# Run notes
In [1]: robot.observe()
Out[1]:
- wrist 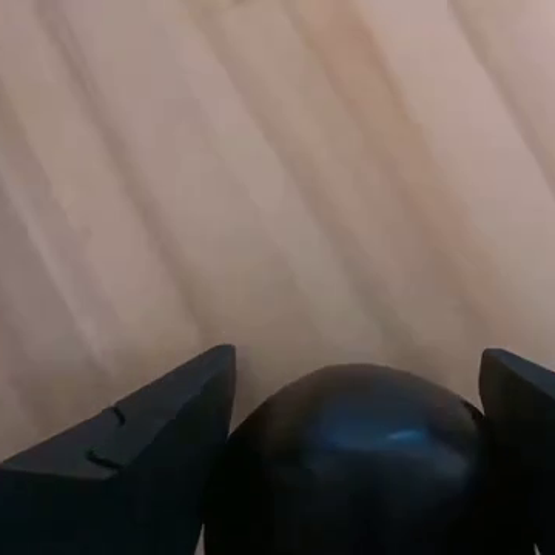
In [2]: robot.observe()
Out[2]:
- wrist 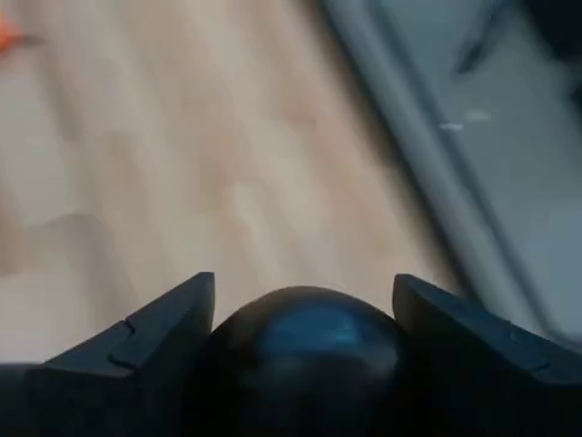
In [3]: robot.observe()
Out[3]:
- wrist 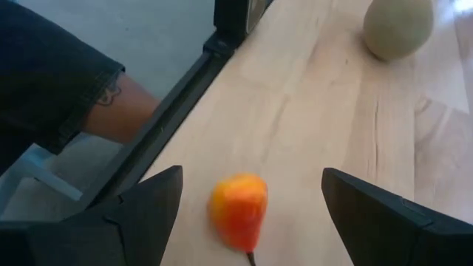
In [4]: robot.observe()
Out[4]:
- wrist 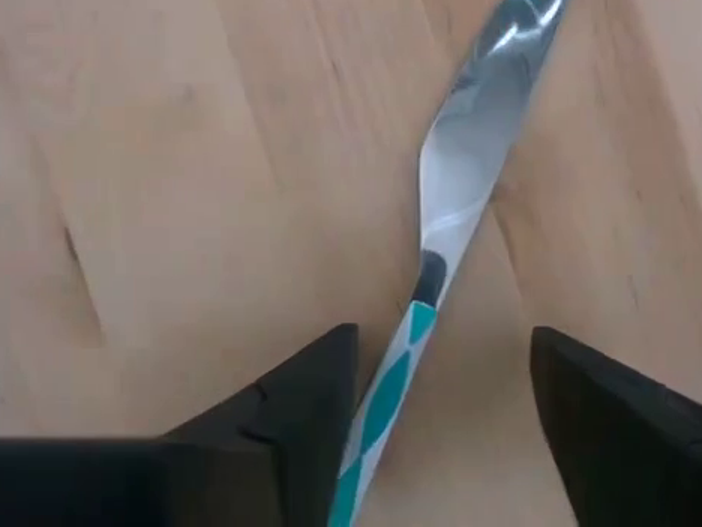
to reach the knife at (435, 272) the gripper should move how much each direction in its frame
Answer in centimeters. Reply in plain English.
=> Go 0.5 cm left, 1.5 cm up and 0.5 cm forward.
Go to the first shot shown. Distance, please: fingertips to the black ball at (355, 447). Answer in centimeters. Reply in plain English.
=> Roughly 3.4 cm.
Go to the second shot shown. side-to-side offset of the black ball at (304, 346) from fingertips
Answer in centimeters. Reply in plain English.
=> Roughly 0.5 cm left.
